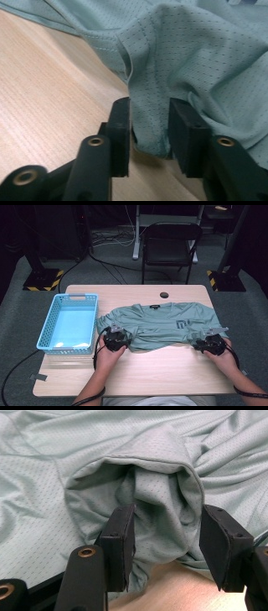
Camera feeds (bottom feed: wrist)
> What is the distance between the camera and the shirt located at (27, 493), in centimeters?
Roughly 14.6 centimeters.
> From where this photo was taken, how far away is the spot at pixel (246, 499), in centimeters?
The spot at pixel (246, 499) sits about 15.6 centimeters away.
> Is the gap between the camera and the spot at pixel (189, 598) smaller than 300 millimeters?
Yes
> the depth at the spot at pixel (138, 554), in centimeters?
That's 9.6 centimeters.
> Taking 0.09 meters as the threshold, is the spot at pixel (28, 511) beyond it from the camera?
Yes
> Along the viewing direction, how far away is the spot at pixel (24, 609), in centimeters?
About 5.8 centimeters.
